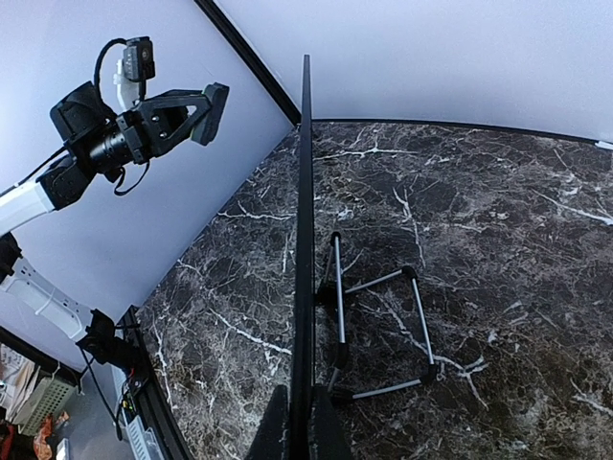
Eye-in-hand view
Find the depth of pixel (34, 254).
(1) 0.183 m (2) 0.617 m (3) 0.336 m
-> (2) 0.617 m
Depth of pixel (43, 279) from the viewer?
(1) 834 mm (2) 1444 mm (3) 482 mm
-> (3) 482 mm
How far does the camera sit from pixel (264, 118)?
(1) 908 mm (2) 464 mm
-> (1) 908 mm
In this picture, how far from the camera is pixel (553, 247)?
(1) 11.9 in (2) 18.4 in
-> (1) 11.9 in
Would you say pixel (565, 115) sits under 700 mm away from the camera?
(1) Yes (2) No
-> (1) Yes
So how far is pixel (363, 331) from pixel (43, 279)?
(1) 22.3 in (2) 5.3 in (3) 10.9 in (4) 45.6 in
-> (1) 22.3 in
